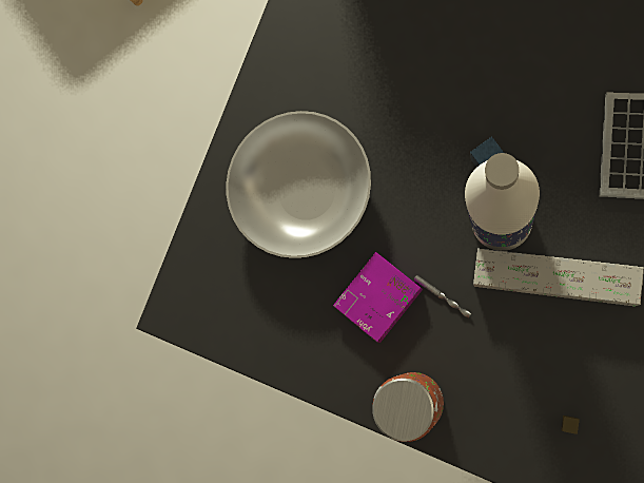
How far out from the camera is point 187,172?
212.1 cm

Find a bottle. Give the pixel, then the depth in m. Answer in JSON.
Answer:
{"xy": [502, 201], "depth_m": 0.753}

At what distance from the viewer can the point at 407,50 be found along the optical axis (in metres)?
1.038

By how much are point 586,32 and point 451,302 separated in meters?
0.386

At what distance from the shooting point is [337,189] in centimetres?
103.0

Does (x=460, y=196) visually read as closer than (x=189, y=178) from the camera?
Yes

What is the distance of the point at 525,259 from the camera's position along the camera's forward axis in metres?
0.930

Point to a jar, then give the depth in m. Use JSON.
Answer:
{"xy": [407, 406], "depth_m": 0.862}

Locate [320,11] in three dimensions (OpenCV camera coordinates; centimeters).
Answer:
(-0.1, -31.6, 107.3)

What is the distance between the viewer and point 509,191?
0.722 metres

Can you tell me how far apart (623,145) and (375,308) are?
364 millimetres

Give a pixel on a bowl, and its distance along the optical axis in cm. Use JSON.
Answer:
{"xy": [298, 184], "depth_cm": 104.4}

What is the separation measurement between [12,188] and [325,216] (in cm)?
149.4

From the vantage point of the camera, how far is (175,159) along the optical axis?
6.998 feet

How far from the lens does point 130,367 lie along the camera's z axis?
2.086 meters

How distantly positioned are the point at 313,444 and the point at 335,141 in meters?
1.127

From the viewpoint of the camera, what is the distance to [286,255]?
3.226ft

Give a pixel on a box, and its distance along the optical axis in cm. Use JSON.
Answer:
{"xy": [559, 276], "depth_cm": 91.8}

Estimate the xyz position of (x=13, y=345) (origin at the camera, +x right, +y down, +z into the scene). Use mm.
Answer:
(-844, 284, 2170)
